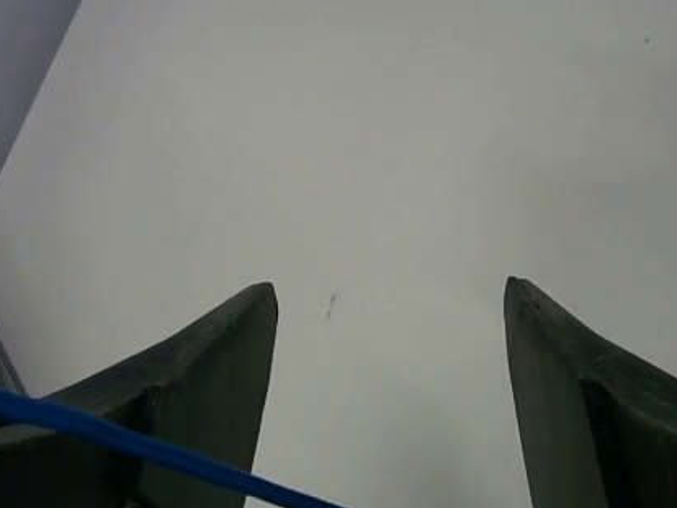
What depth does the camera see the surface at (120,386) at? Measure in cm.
About 9.1 centimetres
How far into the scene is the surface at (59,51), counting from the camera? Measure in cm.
About 59.5 centimetres
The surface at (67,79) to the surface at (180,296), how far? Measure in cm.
About 28.7 centimetres
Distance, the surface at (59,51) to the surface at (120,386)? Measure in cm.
About 58.4 centimetres
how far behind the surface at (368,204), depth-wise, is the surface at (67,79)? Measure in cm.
About 26.6 centimetres
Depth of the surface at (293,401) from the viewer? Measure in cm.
About 30.5 centimetres
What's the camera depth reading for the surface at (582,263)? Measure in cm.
About 22.3 centimetres
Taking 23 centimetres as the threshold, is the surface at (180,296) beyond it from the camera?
Yes
